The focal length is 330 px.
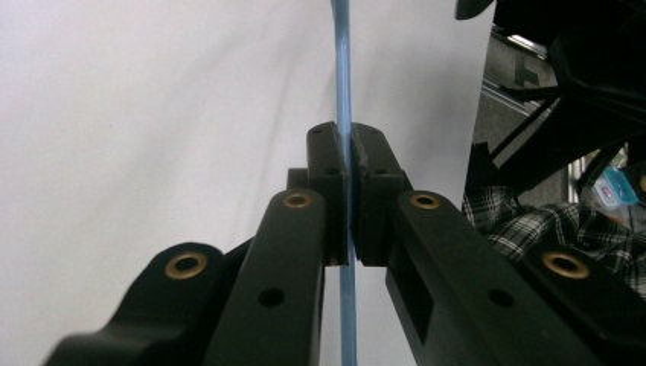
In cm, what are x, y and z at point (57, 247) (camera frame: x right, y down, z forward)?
(-17.4, 4.2, 21.4)

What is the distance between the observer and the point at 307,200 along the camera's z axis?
3.20 inches

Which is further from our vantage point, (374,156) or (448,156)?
(448,156)

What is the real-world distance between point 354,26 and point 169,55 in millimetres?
202

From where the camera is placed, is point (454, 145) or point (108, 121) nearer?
point (108, 121)

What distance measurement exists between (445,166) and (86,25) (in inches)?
13.91

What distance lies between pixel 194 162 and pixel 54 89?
12.2cm

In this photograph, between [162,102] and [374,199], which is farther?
[162,102]

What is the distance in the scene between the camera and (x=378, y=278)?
10.43 inches

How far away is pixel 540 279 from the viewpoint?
6.0cm

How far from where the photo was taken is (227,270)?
0.065 m

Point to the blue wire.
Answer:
(345, 153)

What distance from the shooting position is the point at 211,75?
0.981ft

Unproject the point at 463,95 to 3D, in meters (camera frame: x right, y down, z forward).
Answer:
(0.162, -0.101, 0.379)

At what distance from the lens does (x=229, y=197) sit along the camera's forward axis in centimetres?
25.8

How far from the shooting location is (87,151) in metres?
0.244

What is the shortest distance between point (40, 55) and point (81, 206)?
13.8cm

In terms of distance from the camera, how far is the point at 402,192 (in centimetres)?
8.4
